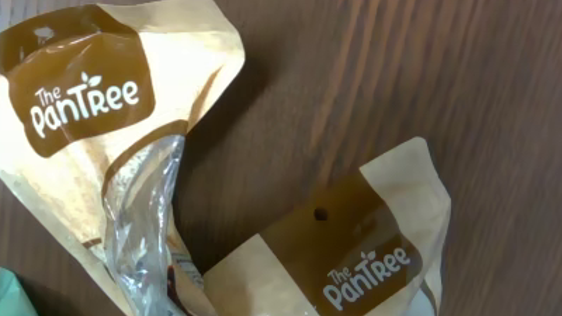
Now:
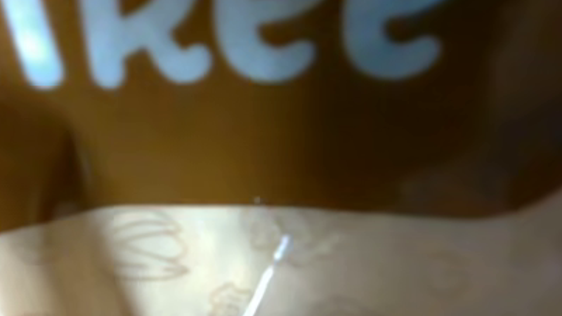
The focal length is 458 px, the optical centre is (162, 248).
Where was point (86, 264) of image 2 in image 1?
[28, 215]
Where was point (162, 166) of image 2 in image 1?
hidden
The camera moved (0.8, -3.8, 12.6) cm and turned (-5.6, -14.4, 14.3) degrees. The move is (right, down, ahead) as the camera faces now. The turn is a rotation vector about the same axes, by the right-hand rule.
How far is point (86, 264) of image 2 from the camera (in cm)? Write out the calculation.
Same point in image 1: (28, 215)
Lens distortion: small
Corrected for the turn = (28, 215) rotated by (5.6, 14.4, -14.3) degrees = (136, 191)
Shift in y = 191 - 264 = -73 px
Pixels from centre = 191 - 248 = -57 px
Depth = (focal length × move down - pixels from centre × move ahead) / shift = (458 × (-3.8) - (-57) × 12.6) / (-73) = (-1740.4 - (-718.2)) / (-73) = -1022.2 / (-73) = 14.0 cm
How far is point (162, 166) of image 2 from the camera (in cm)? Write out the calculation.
Same point in image 1: hidden, so can't triangulate
Depth by eye ≈ 12.9 cm
